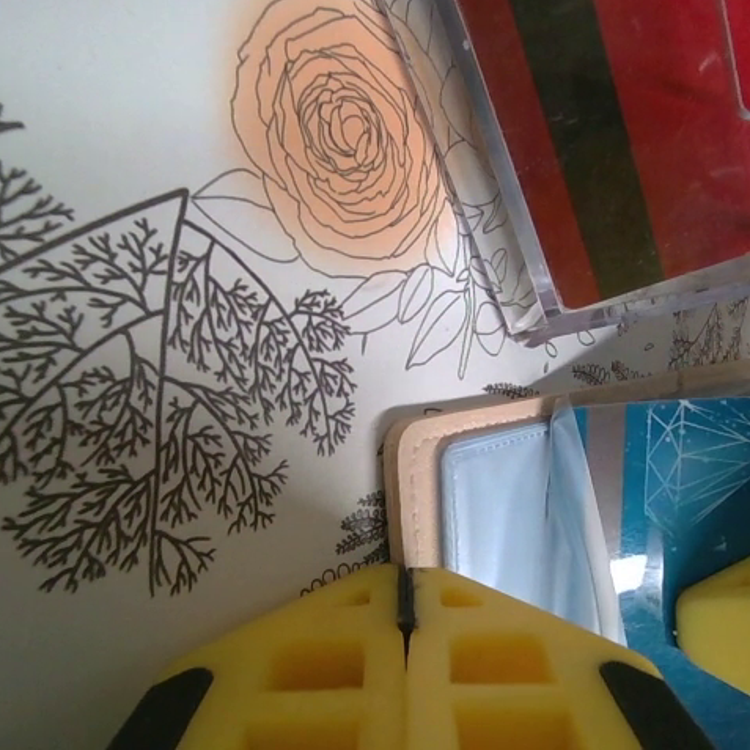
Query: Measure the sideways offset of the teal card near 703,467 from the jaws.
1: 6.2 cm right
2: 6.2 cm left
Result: 1
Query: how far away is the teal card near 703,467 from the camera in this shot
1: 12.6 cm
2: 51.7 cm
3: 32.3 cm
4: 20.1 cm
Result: 1
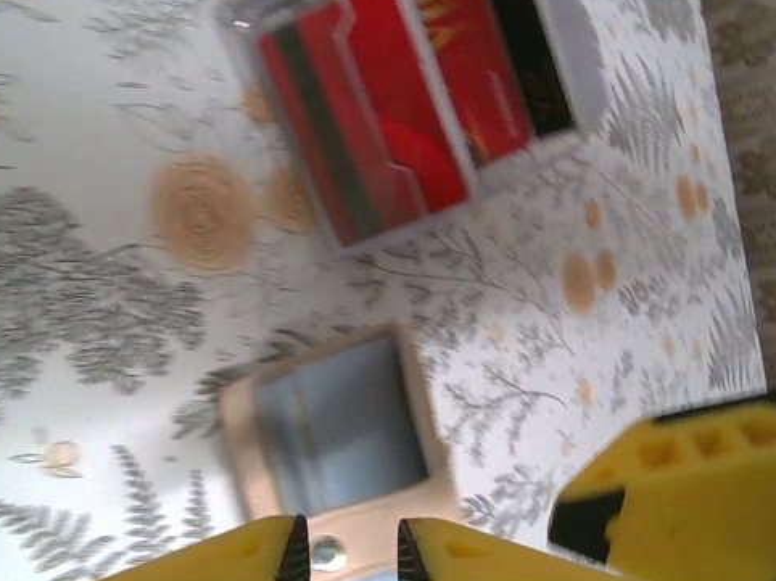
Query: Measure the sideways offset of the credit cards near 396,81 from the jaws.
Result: 1.6 cm right
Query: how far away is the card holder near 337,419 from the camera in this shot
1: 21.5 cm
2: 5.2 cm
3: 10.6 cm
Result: 1
